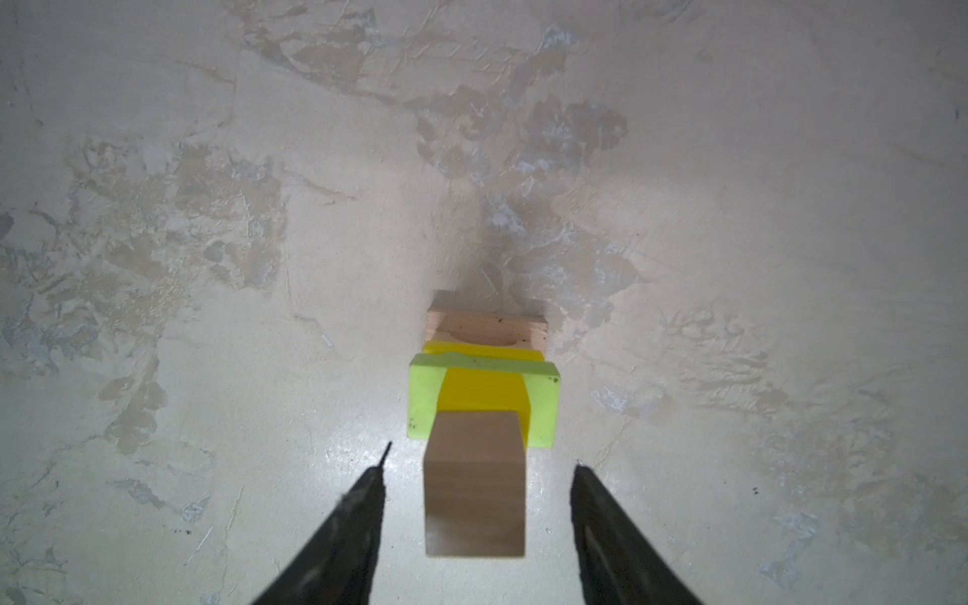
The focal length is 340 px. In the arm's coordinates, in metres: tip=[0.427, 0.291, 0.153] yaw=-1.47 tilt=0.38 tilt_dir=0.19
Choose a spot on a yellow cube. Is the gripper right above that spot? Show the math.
Yellow cube: at (482, 389)
Where the gripper would land: (474, 492)
Gap right in the picture ≈ 0.002 m
Gap up in the picture ≈ 0.017 m
Picture right, in the arm's axes = (cos(yaw), sin(yaw)) = (cos(-1.47), sin(-1.47)) = (0.101, -0.995)
Picture up, in the arm's axes = (-sin(yaw), cos(yaw)) = (0.995, 0.101)
Move = gap right × picture right + gap up × picture up = 0.002 × (0.101, -0.995) + 0.017 × (0.995, 0.101) = (0.017, 0.000) m
Target = tip + move = (0.427, 0.291) + (0.017, 0.000) = (0.444, 0.291) m
Distance to move = √(0.017² + 0.000²) = 0.017 m
Lined up (within 0.02 m)? 0.017 < 0.02, so yes
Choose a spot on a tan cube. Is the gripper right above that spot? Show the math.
Tan cube: at (475, 502)
Where the gripper would land: (474, 492)
Gap right in the picture ≈ 0.000 m
Gap up in the picture ≈ 0.003 m
Picture right, in the arm's axes = (cos(yaw), sin(yaw)) = (cos(-1.47), sin(-1.47)) = (0.101, -0.995)
Picture up, in the arm's axes = (-sin(yaw), cos(yaw)) = (0.995, 0.101)
Move = gap right × picture right + gap up × picture up = 0.000 × (0.101, -0.995) + 0.003 × (0.995, 0.101) = (0.003, 0.000) m
Target = tip + move = (0.427, 0.291) + (0.003, 0.000) = (0.430, 0.291) m
Distance to move = √(0.003² + 0.000²) = 0.003 m
Lined up (within 0.02 m)? 0.003 < 0.02, so yes
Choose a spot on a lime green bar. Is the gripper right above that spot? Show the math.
Lime green bar: at (424, 399)
Where the gripper would land: (474, 492)
Gap right in the picture ≈ -0.022 m
Gap up in the picture ≈ 0.008 m
Picture right, in the arm's axes = (cos(yaw), sin(yaw)) = (cos(-1.47), sin(-1.47)) = (0.101, -0.995)
Picture up, in the arm's axes = (-sin(yaw), cos(yaw)) = (0.995, 0.101)
Move = gap right × picture right + gap up × picture up = -0.022 × (0.101, -0.995) + 0.008 × (0.995, 0.101) = (0.006, 0.023) m
Target = tip + move = (0.427, 0.291) + (0.006, 0.023) = (0.433, 0.314) m
Distance to move = √(0.006² + 0.023²) = 0.024 m
Lined up (within 0.02 m)? 0.024 ≥ 0.02, so no
